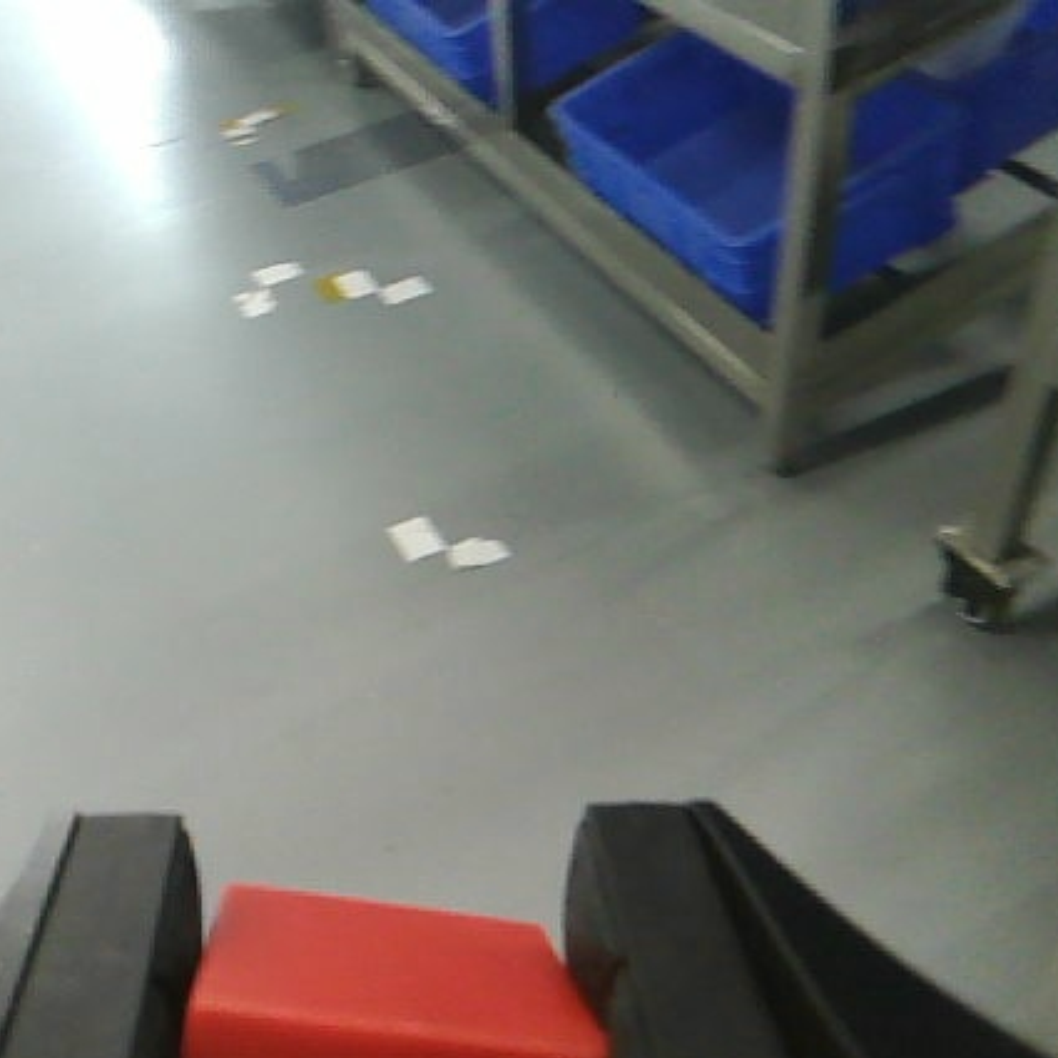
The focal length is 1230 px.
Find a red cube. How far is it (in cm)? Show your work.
Position in the image: (374, 1046)
Edge pixels: (185, 1040), (603, 1040)
Span in the image = 603 − 185 = 418 px
Real span ≈ 3.4 cm
Distance from the camera = focal length × real span / span in the image = 1230 × 3.4 / 418 = 10.0 cm
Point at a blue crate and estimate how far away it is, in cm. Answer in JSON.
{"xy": [673, 135], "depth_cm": 170.6}
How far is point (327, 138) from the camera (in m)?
2.193
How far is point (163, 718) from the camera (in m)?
1.350
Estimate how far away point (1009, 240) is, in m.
1.481
